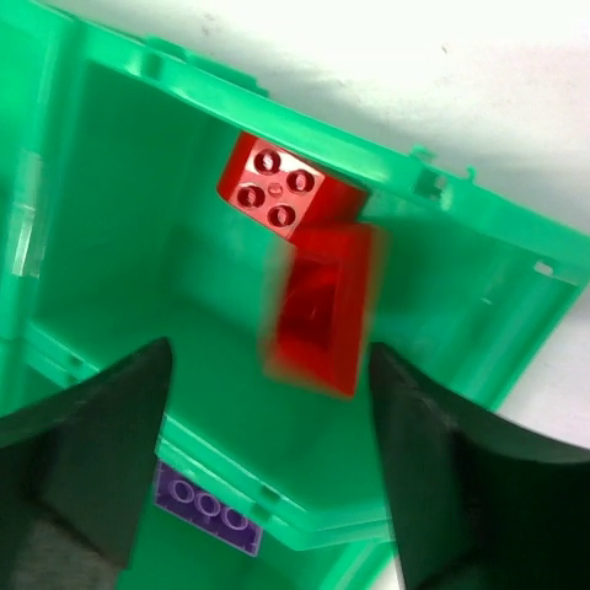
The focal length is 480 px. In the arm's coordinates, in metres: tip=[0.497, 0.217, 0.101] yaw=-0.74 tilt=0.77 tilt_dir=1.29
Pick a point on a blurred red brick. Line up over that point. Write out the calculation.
Blurred red brick: pixel (318, 307)
Going straight down, the gripper lands at: (317, 319)
Error right in the image ≈ 0.000 m
Error up in the image ≈ 0.004 m
Image right, in the arm's axes = (cos(yaw), sin(yaw)) = (cos(-0.74), sin(-0.74)) = (0.738, -0.674)
Image up, in the arm's axes = (-sin(yaw), cos(yaw)) = (0.674, 0.738)
Move = error right · image right + error up · image up = 0.000 · (0.738, -0.674) + 0.004 · (0.674, 0.738) = (0.003, 0.003) m
Goal = tip + move = (0.497, 0.217) + (0.003, 0.003) = (0.500, 0.220) m
Length of the move = √(0.003² + 0.003²) = 0.004 m
Lined up before moving (within 0.02 m)? 0.004 < 0.02, so yes
